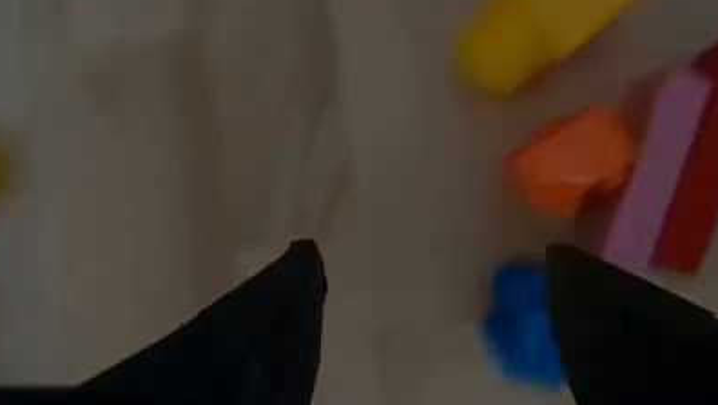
Carrying the small blue block at (x=526, y=320) to the pink-and-red bar means a horizontal move to the right in the frame.
The pink-and-red bar, compared to the orange block at (x=573, y=160), appears on the right side in the image.
Considering only the image's vertical axis, the way the pink-and-red bar lies from the small blue block at (x=526, y=320) is up.
Toward the orange block at (x=573, y=160), the small blue block at (x=526, y=320) must move in the image in this vertical direction: up.
